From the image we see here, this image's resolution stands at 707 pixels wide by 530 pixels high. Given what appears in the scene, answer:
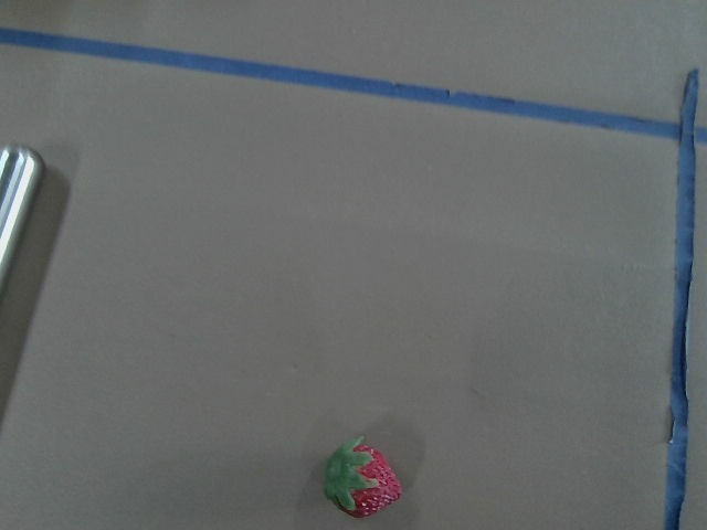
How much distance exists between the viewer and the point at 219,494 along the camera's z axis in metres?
0.25

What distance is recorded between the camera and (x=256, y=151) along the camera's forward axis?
27.6 cm

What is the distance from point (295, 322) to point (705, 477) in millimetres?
216

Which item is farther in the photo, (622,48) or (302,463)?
(622,48)

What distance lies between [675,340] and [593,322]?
43 mm

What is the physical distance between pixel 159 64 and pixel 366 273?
16.3 centimetres

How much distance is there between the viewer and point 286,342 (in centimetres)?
25.9

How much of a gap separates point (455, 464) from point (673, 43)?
0.861ft

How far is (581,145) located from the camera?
0.916 ft

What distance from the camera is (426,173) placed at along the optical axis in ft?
0.90

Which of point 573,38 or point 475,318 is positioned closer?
point 475,318

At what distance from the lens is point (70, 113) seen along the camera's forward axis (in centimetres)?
27.7

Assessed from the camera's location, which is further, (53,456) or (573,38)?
(573,38)

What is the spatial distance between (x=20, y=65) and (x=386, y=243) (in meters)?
0.22

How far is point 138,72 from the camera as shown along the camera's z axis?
282mm

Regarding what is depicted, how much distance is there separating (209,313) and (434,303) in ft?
0.38

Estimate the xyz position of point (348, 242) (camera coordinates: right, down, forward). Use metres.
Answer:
(-0.003, -0.013, 0.268)

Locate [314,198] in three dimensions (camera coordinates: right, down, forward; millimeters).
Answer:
(-21, -37, 272)

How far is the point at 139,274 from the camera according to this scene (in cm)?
26.4

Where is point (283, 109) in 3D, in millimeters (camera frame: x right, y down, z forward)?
(-39, -86, 280)

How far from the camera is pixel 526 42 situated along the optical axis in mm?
289
